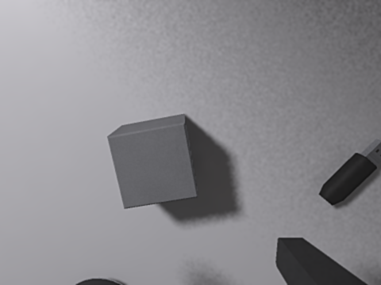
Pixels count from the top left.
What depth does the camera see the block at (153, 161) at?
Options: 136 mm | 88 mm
136 mm
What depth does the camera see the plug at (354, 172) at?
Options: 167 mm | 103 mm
167 mm
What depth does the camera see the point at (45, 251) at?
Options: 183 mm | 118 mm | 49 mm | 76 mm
183 mm
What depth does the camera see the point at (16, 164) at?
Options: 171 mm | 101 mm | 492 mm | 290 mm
171 mm
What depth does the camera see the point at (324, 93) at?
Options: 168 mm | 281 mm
168 mm
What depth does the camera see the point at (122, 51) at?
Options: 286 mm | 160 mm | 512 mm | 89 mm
160 mm
